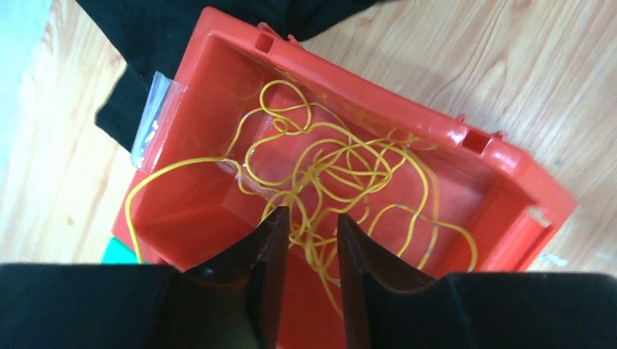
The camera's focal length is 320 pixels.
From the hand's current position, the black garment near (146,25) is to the left.
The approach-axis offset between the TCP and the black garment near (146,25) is 6 centimeters.
